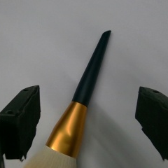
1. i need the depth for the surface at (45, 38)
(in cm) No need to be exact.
About 20 cm.
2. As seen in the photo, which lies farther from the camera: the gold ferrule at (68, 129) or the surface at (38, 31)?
The surface at (38, 31).
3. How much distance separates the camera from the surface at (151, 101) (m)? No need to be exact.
About 0.08 m from the camera.
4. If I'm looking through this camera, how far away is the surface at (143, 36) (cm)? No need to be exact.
The surface at (143, 36) sits about 18 cm away.
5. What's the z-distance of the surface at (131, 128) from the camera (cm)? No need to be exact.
Its depth is about 15 cm.
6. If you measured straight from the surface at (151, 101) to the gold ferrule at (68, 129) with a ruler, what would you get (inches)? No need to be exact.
That's roughly 3 in.
